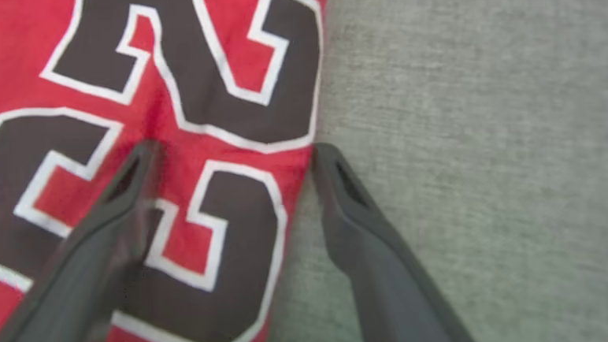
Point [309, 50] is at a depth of 95 mm.
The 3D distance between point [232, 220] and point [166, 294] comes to 22 mm.
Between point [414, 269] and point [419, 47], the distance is 64 mm.
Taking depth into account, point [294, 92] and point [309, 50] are 11 mm apart.
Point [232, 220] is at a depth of 91 mm.
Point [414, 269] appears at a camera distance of 75 mm.
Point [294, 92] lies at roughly 95 mm from the camera.
